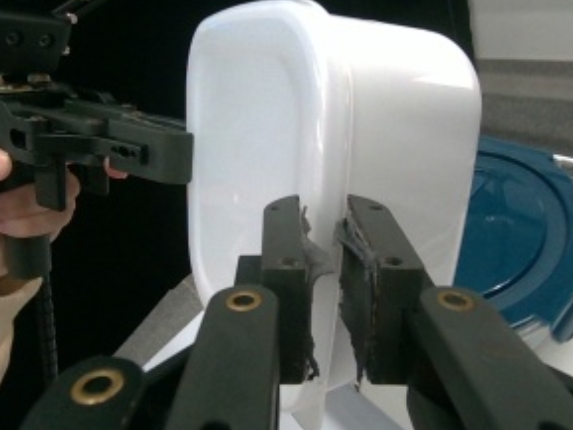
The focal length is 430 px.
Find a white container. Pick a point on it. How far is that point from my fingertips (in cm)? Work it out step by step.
Where the fingertips would meet: at (320, 232), depth ~ 11.2 cm
White container: at (332, 109), depth ~ 12.1 cm
Ahead = object depth - fingertip depth = 12.1 - 11.2 = 0.9 cm
Right of the fingertips ~ 0.4 cm
Down from the fingertips ~ -3.4 cm
Total distance = sqrt(ahead**2 + right**2 + down**2) = sqrt(0.9**2 + 0.4**2 + (-3.4)**2) = 3.5 cm
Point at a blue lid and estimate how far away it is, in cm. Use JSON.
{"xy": [534, 262], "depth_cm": 21.2}
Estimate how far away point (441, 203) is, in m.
0.171
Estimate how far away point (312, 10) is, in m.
0.135
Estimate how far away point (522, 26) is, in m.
1.631
